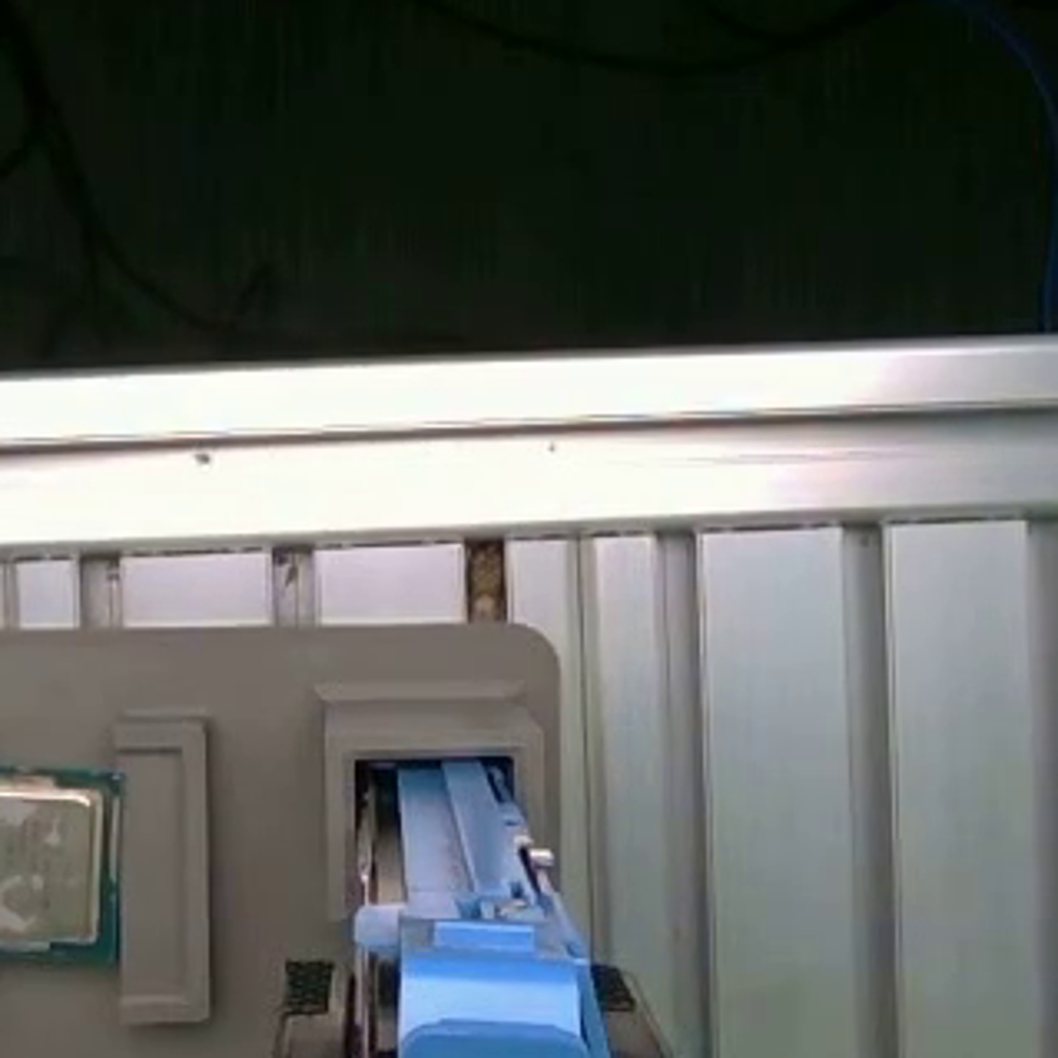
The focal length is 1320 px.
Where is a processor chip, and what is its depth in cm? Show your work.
Pixel: (21, 840)
Edge pixels: (18, 955), (26, 769)
Apparent size = √((26 − 18)² + (955 − 769)²) = 186 px
Real size ≈ 3.6 cm
Depth = focal length × real size ÷ apparent size = 1320 × 3.6 ÷ 186 = 25.5 cm
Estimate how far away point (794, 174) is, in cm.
111.4
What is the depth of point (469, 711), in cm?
25.2
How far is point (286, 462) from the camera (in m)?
0.273
